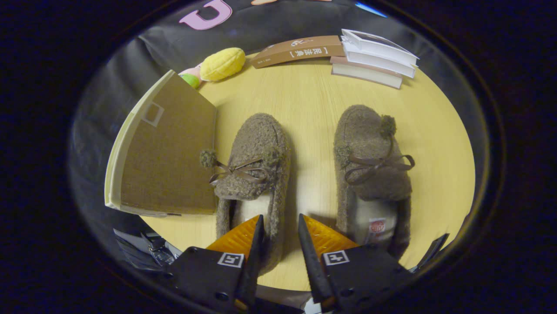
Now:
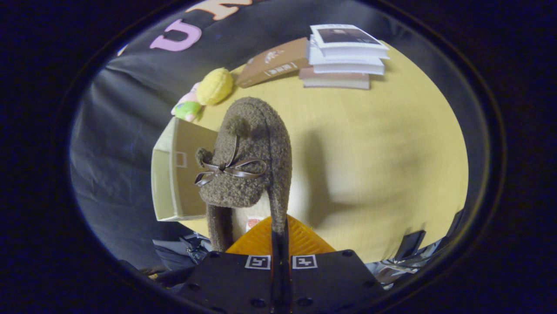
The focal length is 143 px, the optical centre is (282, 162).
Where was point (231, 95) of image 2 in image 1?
[240, 74]
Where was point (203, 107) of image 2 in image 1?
[203, 83]
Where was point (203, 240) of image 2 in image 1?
[166, 242]
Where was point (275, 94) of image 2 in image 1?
[295, 75]
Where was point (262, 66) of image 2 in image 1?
[287, 48]
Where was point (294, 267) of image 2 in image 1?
on the gripper
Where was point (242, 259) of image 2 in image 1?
on the gripper
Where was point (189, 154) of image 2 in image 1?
[167, 111]
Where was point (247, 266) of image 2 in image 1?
on the gripper
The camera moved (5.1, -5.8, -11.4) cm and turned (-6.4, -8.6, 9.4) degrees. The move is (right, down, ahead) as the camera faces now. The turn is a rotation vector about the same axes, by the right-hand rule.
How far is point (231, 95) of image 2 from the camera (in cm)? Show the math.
Same point in image 1: (240, 74)
Lens distortion: too large to triangulate
Depth: about 46.6 cm
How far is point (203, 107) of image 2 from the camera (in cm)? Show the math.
Same point in image 1: (203, 83)
Lens distortion: too large to triangulate
Depth: about 54.9 cm
